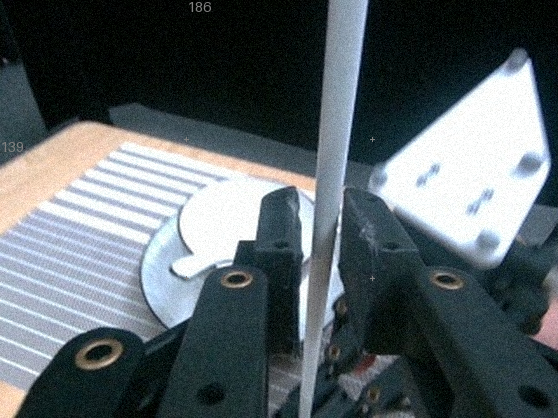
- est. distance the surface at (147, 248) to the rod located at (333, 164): 0.275 m
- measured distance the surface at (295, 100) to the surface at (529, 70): 1.312 m
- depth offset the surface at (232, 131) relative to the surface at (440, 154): 1.449 m
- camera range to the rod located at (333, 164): 0.081 m
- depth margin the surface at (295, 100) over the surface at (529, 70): 1.264 m
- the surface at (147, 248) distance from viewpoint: 0.323 m
